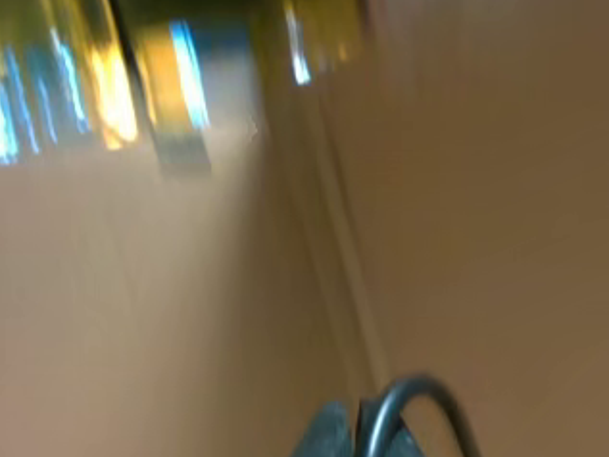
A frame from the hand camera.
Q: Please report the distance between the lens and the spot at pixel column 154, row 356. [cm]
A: around 61.3 centimeters
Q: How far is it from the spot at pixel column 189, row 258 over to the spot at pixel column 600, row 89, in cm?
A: around 41.8 centimeters
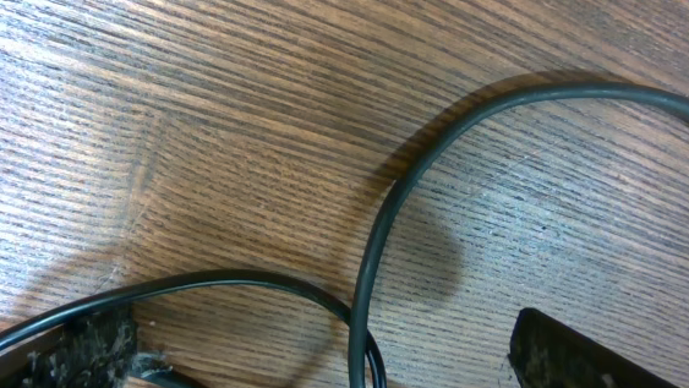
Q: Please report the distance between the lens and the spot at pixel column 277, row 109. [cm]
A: around 8.5 centimeters
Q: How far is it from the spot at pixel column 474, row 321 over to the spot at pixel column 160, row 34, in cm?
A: around 10.8 centimeters
